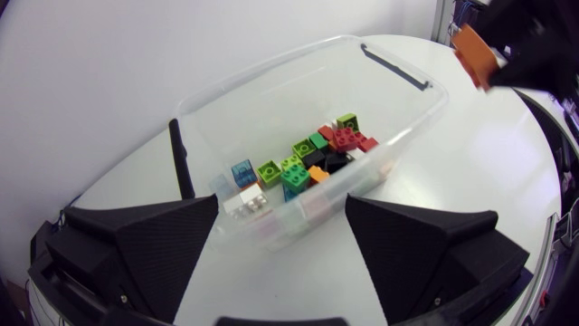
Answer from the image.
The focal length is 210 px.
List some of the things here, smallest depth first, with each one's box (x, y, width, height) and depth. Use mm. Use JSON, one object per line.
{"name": "clear plastic bin", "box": [177, 36, 271, 213], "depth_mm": 283}
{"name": "green toy brick", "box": [281, 165, 29, 29], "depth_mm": 293}
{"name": "black toy brick", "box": [326, 152, 22, 22], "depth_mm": 304}
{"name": "blue toy brick", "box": [232, 159, 26, 29], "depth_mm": 307}
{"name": "white toy brick", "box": [346, 148, 19, 12], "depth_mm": 307}
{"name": "red toy brick", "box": [334, 128, 23, 24], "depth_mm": 311}
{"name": "red toy brick", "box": [358, 138, 20, 14], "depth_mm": 313}
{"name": "black toy brick", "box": [302, 149, 24, 20], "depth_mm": 317}
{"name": "green toy brick", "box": [257, 160, 24, 27], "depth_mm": 332}
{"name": "lime green toy brick", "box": [337, 113, 22, 19], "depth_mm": 333}
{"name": "green toy brick", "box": [280, 155, 25, 16], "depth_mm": 333}
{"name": "green toy brick", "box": [309, 132, 19, 20], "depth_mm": 339}
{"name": "red toy brick", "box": [318, 125, 16, 15], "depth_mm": 347}
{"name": "green toy brick", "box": [292, 139, 24, 19], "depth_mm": 349}

